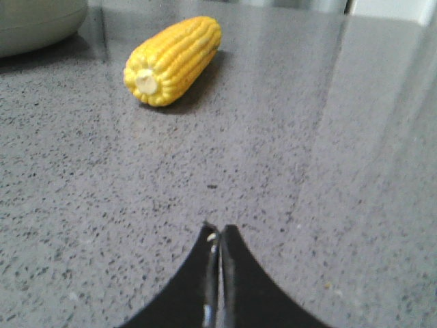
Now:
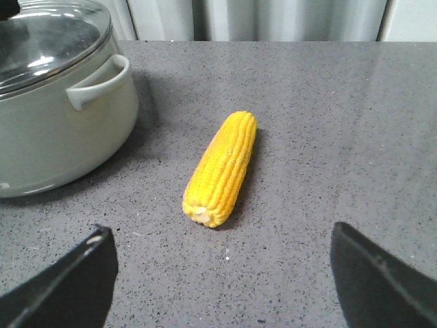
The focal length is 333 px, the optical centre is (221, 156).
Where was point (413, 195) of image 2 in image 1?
[389, 104]
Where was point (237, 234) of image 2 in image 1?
[189, 118]
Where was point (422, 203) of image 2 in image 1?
[399, 110]
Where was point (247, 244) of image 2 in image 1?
[201, 126]
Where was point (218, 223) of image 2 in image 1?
[167, 96]
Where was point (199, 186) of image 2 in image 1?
[146, 47]
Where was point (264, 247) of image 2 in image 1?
[221, 130]
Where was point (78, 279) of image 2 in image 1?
on the gripper
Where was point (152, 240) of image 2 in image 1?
[79, 115]
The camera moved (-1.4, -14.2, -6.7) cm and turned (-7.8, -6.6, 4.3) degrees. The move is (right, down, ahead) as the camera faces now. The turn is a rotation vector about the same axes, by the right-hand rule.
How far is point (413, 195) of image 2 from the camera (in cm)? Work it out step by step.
Match in image 1: (389, 104)
Lens distortion: small
Without the rotation = (389, 104) rotated by (7.8, 6.6, -4.3) degrees = (441, 35)
Disparity in y = 35 - 195 = -160 px
Pixels from centre = 35 - 156 = -121 px
Depth = (focal length * move down - pixels from centre * move ahead) / disparity = (333 * (-14.2) - (-121) * (-6.7)) / (-160) = (-4728.6 - 810.7) / (-160) = -5539.3 / (-160) = 34.6 cm
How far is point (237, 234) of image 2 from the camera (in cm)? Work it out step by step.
Match in image 1: (189, 118)
Lens distortion: small
Without the rotation = (189, 118) rotated by (7.8, 6.6, -4.3) degrees = (223, 72)
Disparity in y = 72 - 234 = -162 px
Pixels from centre = 72 - 156 = -84 px
Depth = (focal length * move down - pixels from centre * move ahead) / disparity = (333 * (-14.2) - (-84) * (-6.7)) / (-162) = (-4728.6 - 562.8) / (-162) = -5291.4 / (-162) = 32.7 cm
